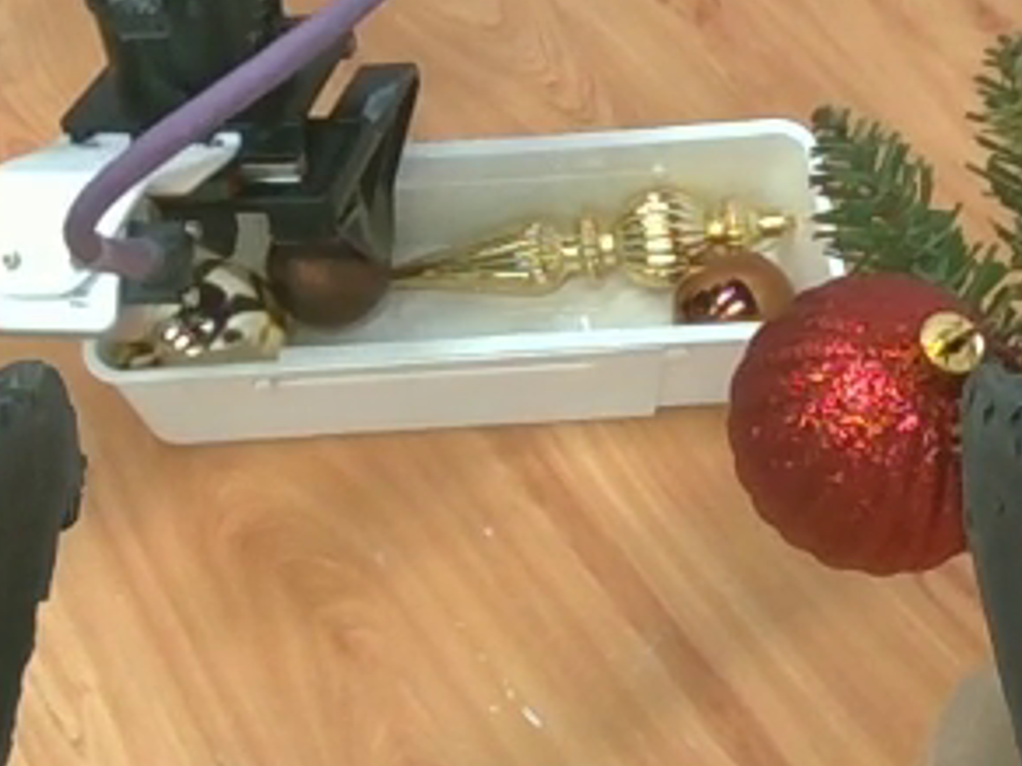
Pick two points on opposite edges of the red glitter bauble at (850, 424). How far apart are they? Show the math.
True span: about 5.4 cm
Edges: (839, 563), (862, 273)
Span in pixels = sqrt((862 - 839)^2 + (563 - 273)^2) = 291 px
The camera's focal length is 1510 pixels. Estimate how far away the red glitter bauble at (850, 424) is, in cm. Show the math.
Distance from the camera = focal length * true span / span in pixels = 1510 * 5.4 / 291 = 28.0 cm
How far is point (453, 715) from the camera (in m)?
0.510
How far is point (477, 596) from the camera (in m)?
0.535
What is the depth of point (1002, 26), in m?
0.700
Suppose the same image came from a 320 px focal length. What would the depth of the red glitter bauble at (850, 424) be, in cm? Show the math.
Distance from the camera = focal length * true span / span in pixels = 320 * 5.4 / 291 = 5.9 cm
